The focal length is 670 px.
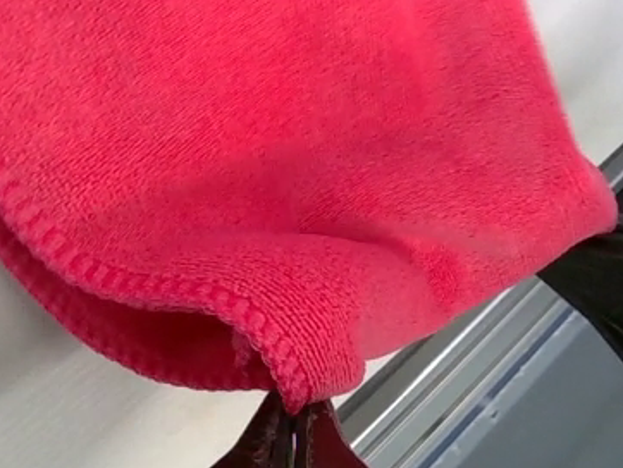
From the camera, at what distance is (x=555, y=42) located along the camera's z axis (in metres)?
0.253

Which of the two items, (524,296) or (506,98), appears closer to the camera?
(506,98)

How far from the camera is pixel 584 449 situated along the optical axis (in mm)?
502

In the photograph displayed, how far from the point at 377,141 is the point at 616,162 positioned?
8.45 inches

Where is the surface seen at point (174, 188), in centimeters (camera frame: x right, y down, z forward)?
(-3.1, -1.0, 15.6)

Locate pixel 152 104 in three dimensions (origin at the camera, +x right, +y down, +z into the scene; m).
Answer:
(-0.034, -0.028, 0.149)

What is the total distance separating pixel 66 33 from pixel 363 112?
0.077 meters

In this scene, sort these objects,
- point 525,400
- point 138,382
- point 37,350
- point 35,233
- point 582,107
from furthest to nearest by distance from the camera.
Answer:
1. point 525,400
2. point 582,107
3. point 138,382
4. point 37,350
5. point 35,233

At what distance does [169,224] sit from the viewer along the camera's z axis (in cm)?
15.4

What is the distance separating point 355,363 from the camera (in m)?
0.134

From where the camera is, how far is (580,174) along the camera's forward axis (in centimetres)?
17.6

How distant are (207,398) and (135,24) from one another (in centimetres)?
10.9

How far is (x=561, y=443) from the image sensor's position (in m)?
0.455

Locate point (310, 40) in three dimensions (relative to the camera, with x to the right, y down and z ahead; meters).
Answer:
(0.000, -0.048, 0.171)

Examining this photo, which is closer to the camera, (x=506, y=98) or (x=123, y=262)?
(x=123, y=262)

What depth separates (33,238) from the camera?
13.1cm

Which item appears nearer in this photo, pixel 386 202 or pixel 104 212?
pixel 104 212

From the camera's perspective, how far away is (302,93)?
0.173 m

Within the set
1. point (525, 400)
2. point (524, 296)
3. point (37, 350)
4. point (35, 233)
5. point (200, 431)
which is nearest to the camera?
point (35, 233)

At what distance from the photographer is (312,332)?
127 mm

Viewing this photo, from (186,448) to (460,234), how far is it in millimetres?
106

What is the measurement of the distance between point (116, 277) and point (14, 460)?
6.6 cm

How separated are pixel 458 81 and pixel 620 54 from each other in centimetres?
15.2
